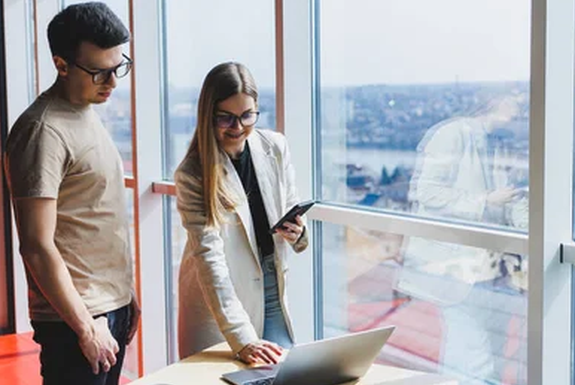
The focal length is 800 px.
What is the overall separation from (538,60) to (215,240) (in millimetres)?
1130

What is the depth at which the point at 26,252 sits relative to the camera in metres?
2.19

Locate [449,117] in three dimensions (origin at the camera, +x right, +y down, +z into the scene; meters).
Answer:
(0.60, -0.28, 2.94)

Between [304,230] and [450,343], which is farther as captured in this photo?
[450,343]

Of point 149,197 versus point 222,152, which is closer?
point 222,152

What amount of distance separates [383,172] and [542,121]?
90 centimetres

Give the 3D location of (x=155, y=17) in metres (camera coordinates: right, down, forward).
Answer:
(-0.73, -0.97, 4.42)

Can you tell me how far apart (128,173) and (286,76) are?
1.94m

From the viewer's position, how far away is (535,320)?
100 inches

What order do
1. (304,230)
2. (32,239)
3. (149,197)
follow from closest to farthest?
(32,239) → (304,230) → (149,197)

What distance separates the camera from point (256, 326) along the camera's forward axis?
8.42 feet

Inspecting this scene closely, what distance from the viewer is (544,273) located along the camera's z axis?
8.26 feet

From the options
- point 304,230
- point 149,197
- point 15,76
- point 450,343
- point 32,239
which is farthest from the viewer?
point 15,76

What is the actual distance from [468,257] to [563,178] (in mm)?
554

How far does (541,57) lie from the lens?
2.42 meters

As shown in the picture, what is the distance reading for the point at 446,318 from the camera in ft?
10.2

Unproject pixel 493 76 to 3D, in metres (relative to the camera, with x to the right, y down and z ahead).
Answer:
(0.73, -0.41, 2.80)

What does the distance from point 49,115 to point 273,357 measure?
91 cm

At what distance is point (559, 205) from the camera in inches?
98.8

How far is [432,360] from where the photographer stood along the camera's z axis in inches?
126

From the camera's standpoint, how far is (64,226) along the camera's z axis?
232cm

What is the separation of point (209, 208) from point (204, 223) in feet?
0.16

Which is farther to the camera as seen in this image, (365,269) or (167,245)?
(167,245)
